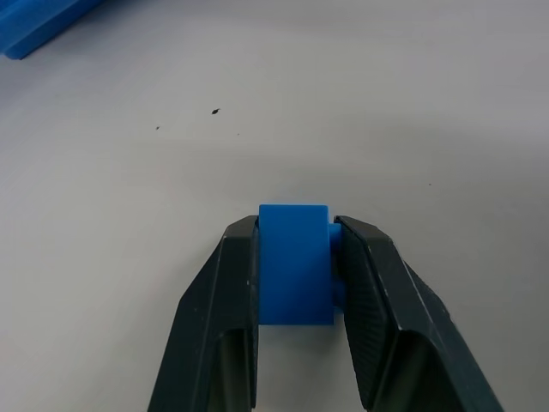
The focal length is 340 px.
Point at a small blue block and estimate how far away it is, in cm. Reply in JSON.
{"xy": [294, 263], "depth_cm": 8.5}
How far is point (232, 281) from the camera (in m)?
0.066
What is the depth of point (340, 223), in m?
0.092
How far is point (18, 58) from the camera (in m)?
0.143
